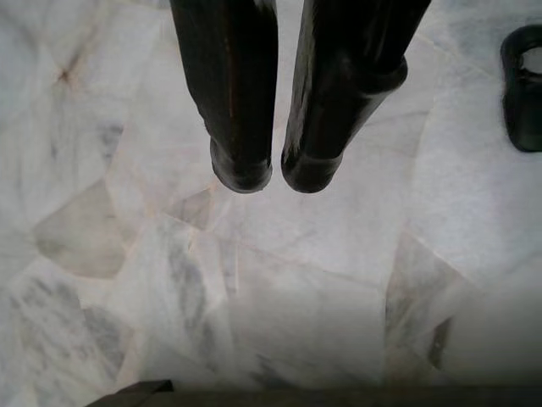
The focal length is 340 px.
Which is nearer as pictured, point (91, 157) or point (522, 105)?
point (522, 105)

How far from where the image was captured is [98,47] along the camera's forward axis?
89.0cm

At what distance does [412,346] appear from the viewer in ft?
2.056

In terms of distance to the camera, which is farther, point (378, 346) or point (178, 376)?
point (178, 376)

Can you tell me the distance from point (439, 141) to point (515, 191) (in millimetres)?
143

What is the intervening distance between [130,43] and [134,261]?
56.0 cm

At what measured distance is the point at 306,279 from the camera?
69.4 centimetres

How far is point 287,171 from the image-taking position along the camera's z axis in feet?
0.335

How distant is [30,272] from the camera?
1.043 m

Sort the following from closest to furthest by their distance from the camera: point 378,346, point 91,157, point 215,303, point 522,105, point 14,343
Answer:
point 522,105
point 378,346
point 215,303
point 91,157
point 14,343

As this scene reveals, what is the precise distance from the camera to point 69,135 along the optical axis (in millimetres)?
944

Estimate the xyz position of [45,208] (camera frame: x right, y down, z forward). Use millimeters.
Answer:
(-682, 22, 997)

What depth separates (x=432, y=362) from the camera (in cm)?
61.6

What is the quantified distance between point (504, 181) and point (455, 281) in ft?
0.621

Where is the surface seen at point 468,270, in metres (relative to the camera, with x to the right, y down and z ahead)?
(0.342, 0.123, 0.582)

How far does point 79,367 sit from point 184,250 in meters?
0.542

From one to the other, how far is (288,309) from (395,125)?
42.9 cm

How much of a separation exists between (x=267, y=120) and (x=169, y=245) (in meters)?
0.808

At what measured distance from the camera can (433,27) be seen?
574 millimetres

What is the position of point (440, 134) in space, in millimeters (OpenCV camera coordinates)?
(293, -115, 581)

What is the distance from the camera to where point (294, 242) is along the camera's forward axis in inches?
27.47

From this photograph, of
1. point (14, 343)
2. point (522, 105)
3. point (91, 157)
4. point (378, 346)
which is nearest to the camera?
point (522, 105)
